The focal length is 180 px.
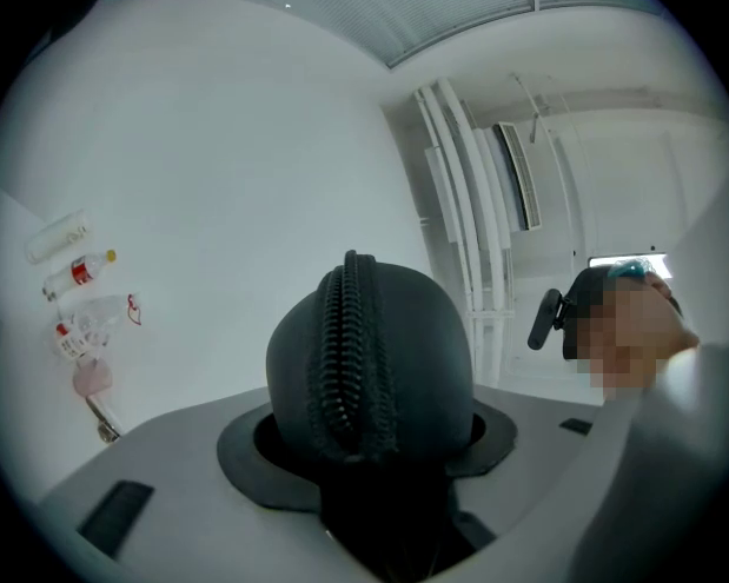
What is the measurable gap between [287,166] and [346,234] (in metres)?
0.380

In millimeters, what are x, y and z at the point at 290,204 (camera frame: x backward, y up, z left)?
(-594, 322, 275)

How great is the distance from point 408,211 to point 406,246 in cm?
29.0

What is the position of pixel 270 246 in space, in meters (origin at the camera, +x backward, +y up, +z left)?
(-0.545, 0.149, 0.313)

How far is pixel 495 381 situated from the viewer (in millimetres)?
1476

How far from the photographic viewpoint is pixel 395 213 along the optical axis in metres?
1.101

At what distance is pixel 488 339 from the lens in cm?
157.1

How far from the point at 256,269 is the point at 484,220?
1.514m

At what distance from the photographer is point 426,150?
1208 mm

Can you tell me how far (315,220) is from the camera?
2.209ft

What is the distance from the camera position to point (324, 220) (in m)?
0.708

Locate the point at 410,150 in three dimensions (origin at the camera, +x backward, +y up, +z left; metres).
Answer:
(-1.369, 1.319, -0.421)

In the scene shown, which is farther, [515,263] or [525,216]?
[515,263]

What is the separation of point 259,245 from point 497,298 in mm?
1672

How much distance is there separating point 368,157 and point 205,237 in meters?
0.975

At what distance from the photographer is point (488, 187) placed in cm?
104.5

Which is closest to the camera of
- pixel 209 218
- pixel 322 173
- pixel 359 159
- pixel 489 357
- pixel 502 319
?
pixel 209 218

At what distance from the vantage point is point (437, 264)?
1598 millimetres

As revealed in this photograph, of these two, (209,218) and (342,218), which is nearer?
(209,218)

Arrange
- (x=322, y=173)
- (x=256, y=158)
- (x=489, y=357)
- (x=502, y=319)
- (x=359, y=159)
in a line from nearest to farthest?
(x=256, y=158) → (x=322, y=173) → (x=359, y=159) → (x=502, y=319) → (x=489, y=357)

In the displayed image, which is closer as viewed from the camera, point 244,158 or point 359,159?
point 244,158

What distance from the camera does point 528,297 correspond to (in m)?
1.538

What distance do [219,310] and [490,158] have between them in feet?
5.947
